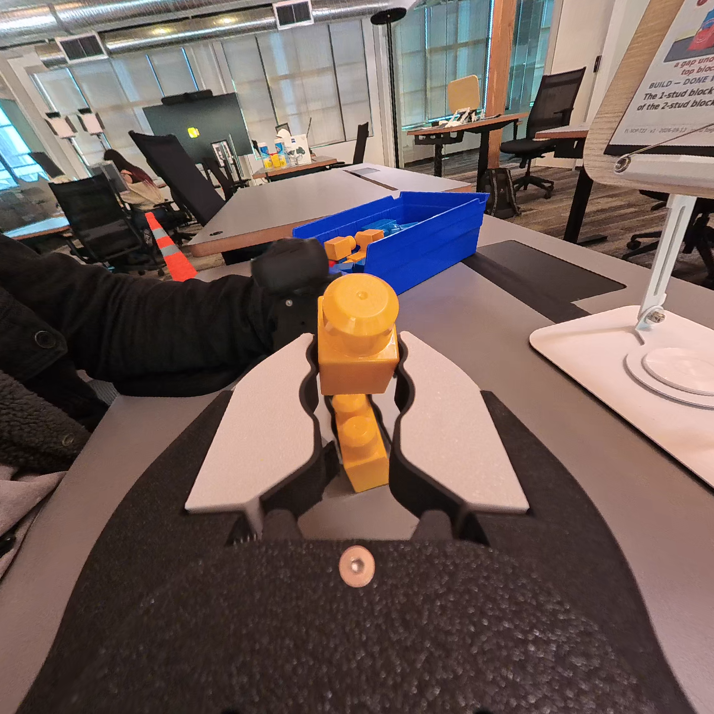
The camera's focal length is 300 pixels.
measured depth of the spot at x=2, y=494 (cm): 23.7
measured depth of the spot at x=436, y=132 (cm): 286.1
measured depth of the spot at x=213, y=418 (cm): 8.3
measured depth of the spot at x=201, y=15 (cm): 454.1
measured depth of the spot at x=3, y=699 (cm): 16.9
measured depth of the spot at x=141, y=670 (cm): 3.9
